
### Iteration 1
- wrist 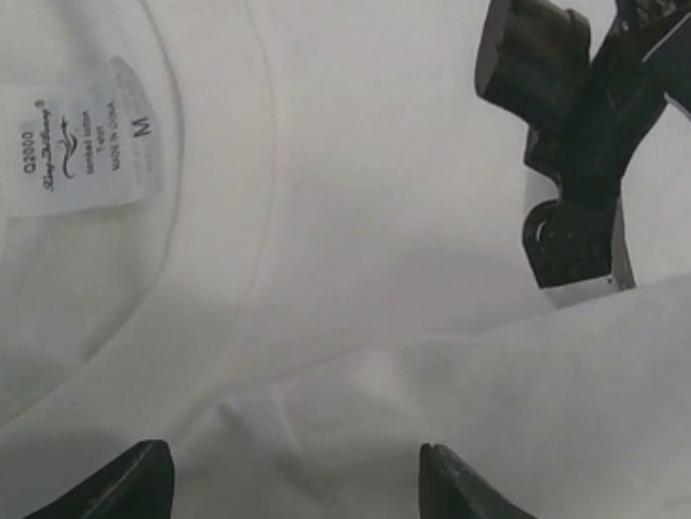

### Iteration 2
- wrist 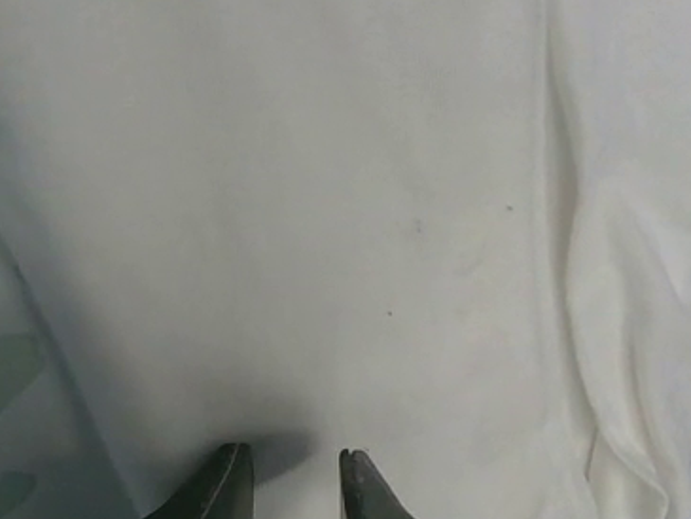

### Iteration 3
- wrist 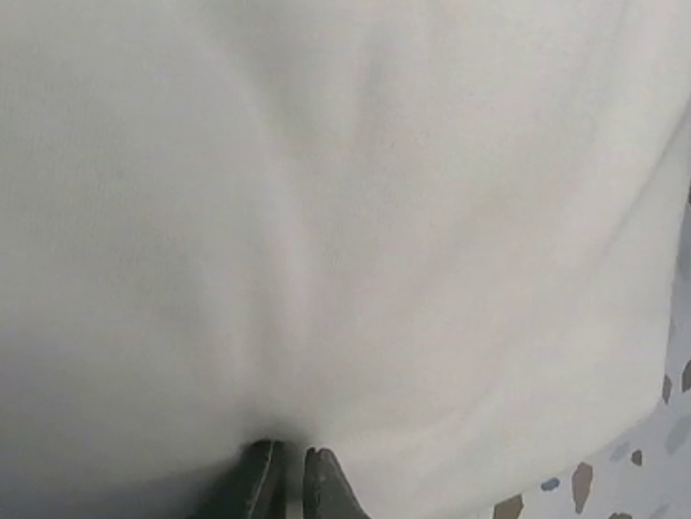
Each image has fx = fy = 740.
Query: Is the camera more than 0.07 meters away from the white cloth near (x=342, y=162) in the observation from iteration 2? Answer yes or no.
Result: Yes.
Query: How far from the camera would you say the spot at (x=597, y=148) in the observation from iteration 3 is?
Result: 0.178 meters.
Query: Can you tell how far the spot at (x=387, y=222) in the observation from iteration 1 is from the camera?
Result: 0.199 meters.
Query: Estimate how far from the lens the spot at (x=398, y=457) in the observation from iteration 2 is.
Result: 0.175 meters.
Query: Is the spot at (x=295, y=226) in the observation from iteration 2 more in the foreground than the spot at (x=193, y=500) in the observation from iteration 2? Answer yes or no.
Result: No.
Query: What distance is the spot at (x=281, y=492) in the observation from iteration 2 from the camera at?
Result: 0.159 meters.
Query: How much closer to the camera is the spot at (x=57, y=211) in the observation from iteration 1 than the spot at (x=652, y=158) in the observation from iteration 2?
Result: 0.034 meters.
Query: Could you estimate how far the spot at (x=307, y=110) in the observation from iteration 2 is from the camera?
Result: 0.132 meters.
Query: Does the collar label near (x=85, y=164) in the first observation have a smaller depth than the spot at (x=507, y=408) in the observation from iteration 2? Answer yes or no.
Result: Yes.
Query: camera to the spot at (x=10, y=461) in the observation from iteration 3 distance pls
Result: 0.113 meters.
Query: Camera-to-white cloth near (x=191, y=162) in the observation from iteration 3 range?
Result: 0.122 meters.
